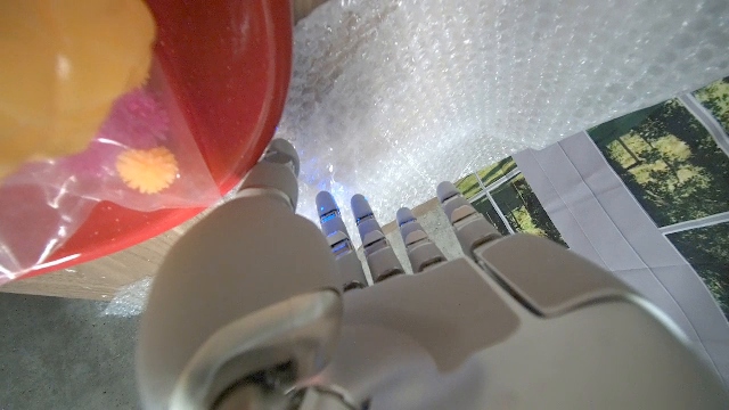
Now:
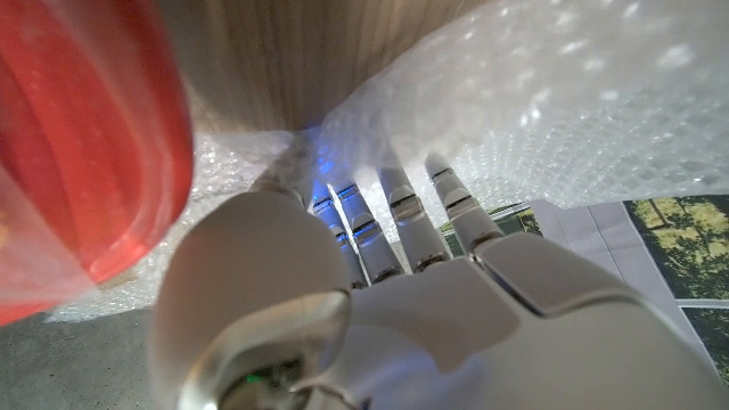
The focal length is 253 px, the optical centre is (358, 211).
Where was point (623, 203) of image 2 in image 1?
[599, 149]
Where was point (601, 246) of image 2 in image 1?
[588, 193]
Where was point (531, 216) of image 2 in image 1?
[523, 180]
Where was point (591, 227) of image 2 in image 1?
[576, 178]
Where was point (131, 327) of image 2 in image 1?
hidden
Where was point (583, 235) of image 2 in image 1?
[571, 187]
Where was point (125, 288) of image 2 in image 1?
hidden
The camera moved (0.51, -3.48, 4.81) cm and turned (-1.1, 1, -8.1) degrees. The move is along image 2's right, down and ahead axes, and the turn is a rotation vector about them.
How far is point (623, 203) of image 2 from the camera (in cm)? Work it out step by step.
Same point in image 1: (599, 149)
Lens distortion: small
Corrected for the turn = (599, 149) rotated by (1.1, -1, 8.1) degrees = (598, 179)
Parallax in x = 598 - 623 = -25 px
Pixels from centre = 598 - 358 = 240 px
Depth = (focal length * move right - pixels from centre * move ahead) / parallax = (253 * 0.51 - 240 * 4.81) / (-25) = (129.03 - 1154.4) / (-25) = -1025.37 / (-25) = 41.0 cm
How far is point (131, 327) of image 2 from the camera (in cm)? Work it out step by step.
Same point in image 1: hidden, so can't triangulate
Depth: about 66.3 cm
